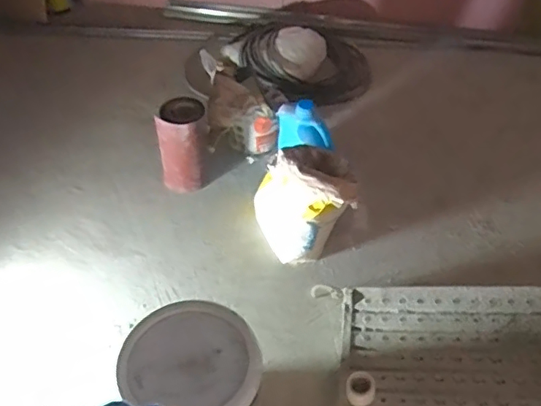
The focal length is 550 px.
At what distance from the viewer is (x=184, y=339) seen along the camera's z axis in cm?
125.1

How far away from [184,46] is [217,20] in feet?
0.799

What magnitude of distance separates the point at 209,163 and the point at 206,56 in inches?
14.66

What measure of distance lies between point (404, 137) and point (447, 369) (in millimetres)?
1178

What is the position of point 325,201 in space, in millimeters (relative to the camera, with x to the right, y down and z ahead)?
(168, -6, 1681)

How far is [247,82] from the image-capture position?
209.9 centimetres

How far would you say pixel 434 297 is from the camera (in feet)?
5.142

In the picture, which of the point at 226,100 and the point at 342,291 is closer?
the point at 342,291

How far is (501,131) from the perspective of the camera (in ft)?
7.358

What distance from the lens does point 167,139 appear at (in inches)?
71.64

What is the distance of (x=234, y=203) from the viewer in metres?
1.871

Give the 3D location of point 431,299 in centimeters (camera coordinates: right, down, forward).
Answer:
(46.4, 27.8, 156.2)

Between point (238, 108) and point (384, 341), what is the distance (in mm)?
955

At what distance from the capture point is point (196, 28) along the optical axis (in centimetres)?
261.9

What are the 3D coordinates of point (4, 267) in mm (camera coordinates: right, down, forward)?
(-839, 204, 1799)

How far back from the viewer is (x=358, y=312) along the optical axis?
158.3 cm

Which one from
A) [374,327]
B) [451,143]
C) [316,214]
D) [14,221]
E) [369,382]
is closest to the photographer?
[369,382]

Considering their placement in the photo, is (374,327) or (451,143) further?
(451,143)

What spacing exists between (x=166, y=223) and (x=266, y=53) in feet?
3.777

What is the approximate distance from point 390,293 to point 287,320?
315mm

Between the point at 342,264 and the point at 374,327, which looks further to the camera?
the point at 342,264

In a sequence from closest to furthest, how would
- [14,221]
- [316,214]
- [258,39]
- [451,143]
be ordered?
1. [316,214]
2. [14,221]
3. [451,143]
4. [258,39]

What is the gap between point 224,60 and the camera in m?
2.023
